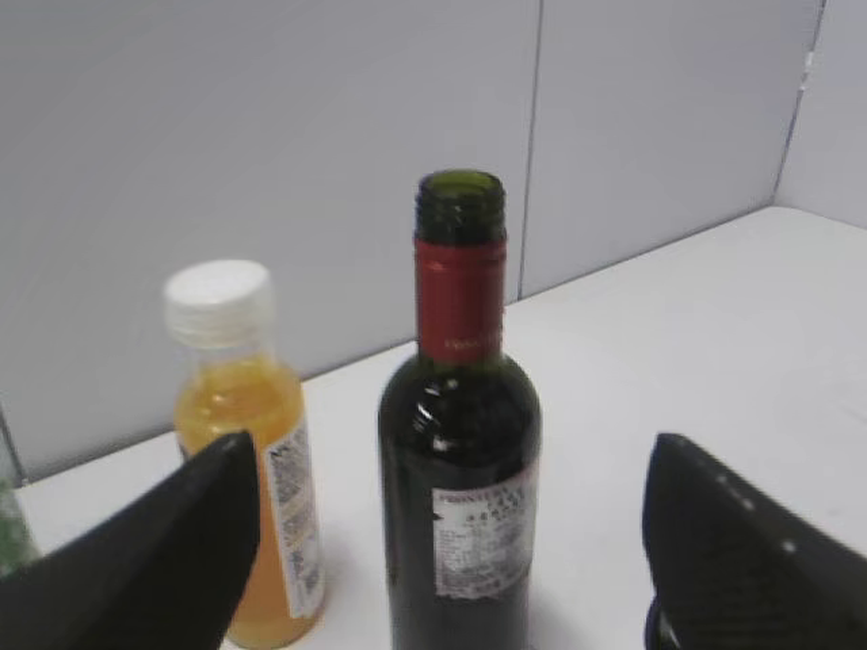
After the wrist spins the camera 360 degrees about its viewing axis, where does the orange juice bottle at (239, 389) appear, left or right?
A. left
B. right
A
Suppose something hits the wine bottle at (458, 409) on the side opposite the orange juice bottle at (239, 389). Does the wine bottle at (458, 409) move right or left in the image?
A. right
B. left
B
